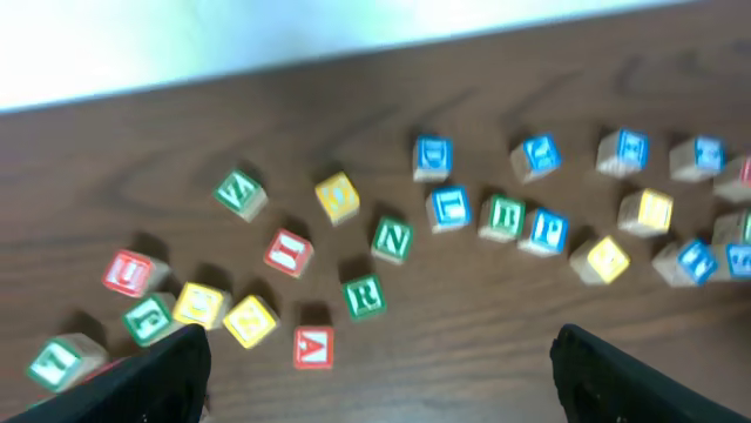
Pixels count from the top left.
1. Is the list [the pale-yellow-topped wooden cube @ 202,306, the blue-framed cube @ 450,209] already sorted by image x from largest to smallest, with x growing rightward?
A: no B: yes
A
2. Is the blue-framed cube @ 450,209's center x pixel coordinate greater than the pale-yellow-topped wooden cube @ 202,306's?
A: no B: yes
B
